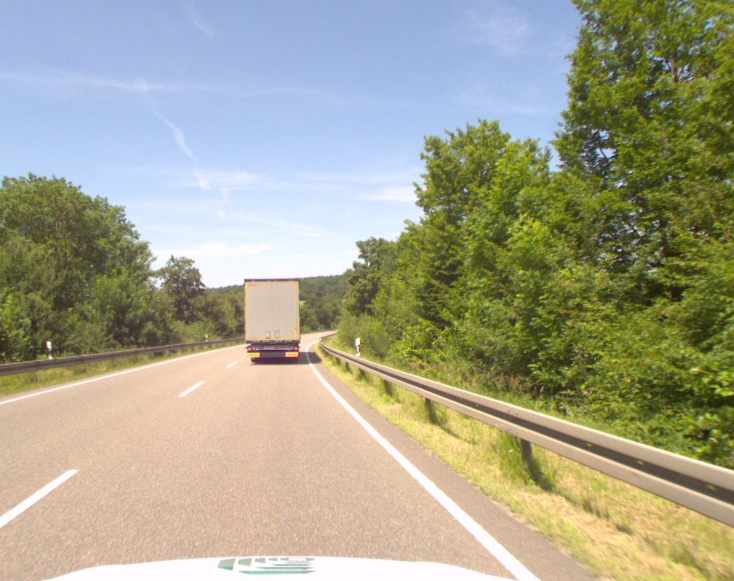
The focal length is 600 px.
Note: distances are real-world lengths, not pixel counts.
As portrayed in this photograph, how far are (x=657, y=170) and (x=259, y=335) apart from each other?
54.6 feet

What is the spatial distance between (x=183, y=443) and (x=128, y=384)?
1026cm

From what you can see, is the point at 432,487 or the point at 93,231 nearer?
the point at 432,487

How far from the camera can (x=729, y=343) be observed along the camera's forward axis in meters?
7.56

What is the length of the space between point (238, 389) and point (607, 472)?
12.4 m

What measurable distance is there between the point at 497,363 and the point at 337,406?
12.4ft

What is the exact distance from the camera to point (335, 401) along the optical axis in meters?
13.1

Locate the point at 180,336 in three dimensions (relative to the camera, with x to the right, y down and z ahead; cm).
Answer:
(-1725, 414, 5224)

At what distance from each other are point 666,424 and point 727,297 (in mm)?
1789

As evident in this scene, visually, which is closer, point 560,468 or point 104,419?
point 560,468

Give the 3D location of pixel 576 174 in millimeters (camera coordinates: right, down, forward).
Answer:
(4543, -2546, 14952)

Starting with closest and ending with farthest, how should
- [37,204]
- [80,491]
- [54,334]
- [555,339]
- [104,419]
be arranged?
[80,491] → [104,419] → [555,339] → [54,334] → [37,204]

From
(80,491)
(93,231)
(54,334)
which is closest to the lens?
(80,491)

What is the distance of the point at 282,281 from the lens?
87.6ft

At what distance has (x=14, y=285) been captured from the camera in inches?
1028

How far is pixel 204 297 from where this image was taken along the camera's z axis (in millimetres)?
74621

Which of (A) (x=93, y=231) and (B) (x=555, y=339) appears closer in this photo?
(B) (x=555, y=339)

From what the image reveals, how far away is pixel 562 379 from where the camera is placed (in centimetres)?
1219

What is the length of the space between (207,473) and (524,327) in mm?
9239

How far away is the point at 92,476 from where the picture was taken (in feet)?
19.2

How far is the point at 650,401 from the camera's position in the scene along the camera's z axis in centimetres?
908

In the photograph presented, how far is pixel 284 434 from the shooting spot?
8.84 meters

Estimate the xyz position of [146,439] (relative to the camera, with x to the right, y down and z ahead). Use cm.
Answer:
(-319, 211, 806)
